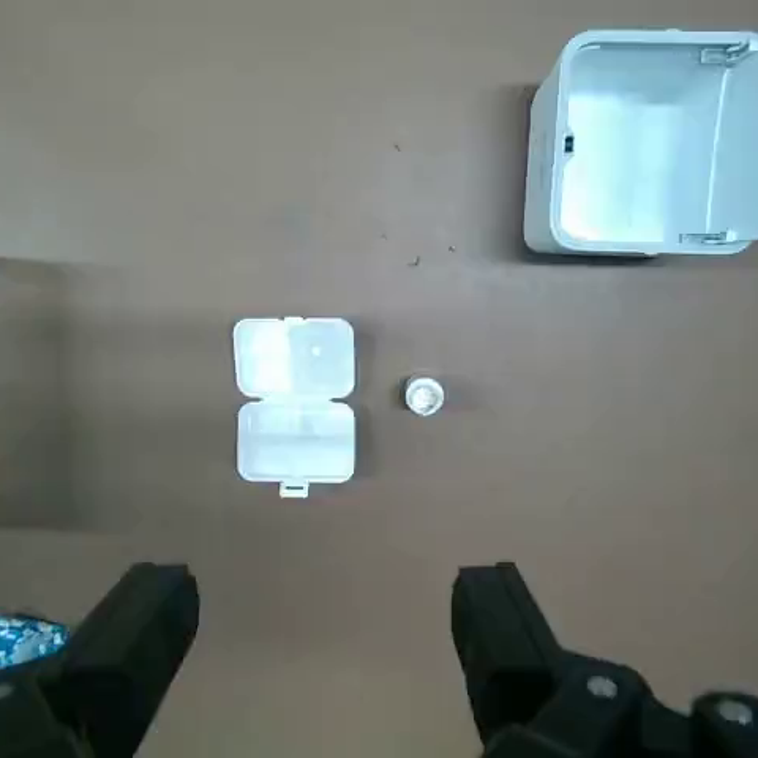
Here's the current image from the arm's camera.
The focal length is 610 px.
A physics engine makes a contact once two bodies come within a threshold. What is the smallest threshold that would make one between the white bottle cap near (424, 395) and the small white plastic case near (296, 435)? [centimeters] 4.8
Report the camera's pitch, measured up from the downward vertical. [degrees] 9
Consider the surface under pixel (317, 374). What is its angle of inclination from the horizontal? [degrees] 9
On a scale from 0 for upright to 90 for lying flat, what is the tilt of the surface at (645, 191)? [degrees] 88
